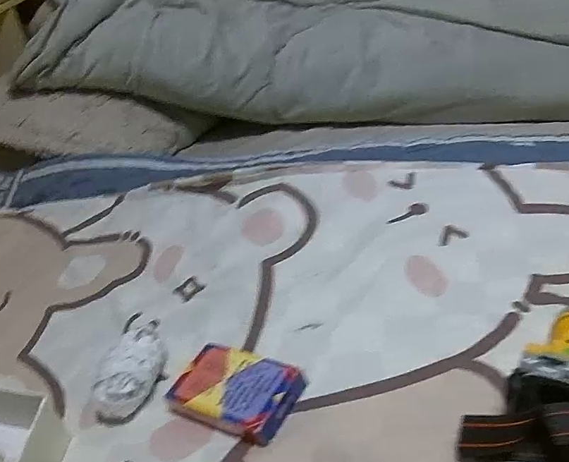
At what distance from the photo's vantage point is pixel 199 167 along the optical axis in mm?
683

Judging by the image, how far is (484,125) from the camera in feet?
2.143

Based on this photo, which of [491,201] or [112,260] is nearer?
[491,201]

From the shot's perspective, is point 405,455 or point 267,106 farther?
point 267,106

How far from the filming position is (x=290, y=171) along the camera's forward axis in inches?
21.88

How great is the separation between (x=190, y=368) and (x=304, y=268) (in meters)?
0.136

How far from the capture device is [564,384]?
10.60 inches

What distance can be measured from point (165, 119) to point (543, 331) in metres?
0.607

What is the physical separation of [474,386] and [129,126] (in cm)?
60.0

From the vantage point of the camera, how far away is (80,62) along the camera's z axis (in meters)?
0.699

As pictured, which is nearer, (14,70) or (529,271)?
(529,271)

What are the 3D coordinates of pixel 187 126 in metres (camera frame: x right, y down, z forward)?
(-0.149, -0.163, 0.792)

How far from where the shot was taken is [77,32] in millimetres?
690

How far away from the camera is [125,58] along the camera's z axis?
70.7 centimetres

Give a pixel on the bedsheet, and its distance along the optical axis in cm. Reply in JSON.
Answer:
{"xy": [421, 257], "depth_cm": 43.9}

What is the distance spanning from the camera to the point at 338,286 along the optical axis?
436 millimetres

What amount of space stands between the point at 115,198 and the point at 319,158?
0.261 m

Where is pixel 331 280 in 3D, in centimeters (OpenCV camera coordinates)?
(3.9, 4.2, 44.3)
